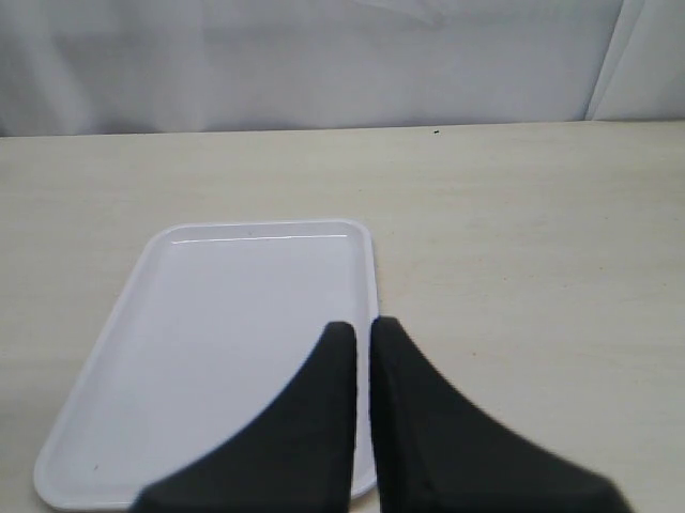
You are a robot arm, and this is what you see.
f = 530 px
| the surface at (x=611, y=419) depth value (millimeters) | 297 |
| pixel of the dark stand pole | not in view |
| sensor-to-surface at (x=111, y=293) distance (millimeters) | 410 |
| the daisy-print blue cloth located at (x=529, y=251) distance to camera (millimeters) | not in the image |
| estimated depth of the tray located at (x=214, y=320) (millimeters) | 379 |
